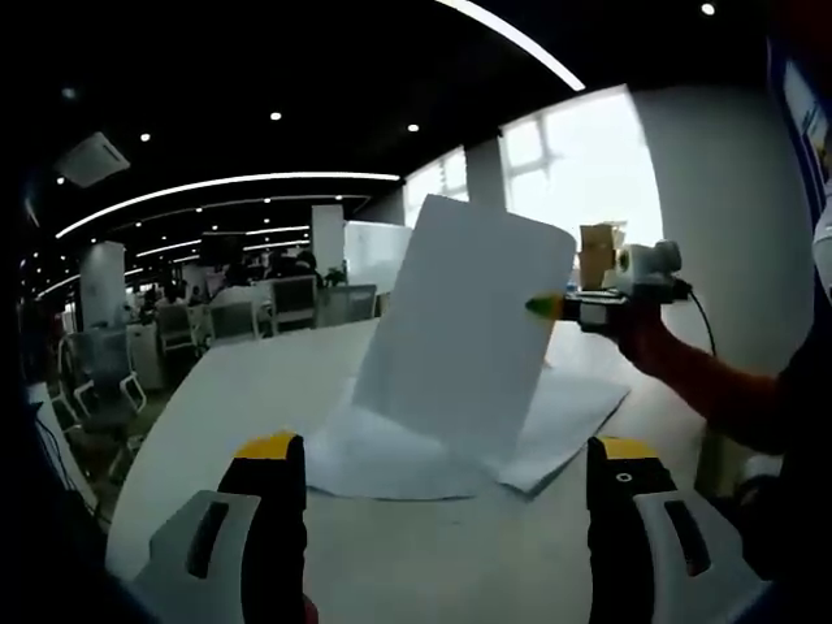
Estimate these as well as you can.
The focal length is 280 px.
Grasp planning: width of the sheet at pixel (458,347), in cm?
Close to 20.1 centimetres.

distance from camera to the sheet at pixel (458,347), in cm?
The sheet at pixel (458,347) sits about 33.2 centimetres away.

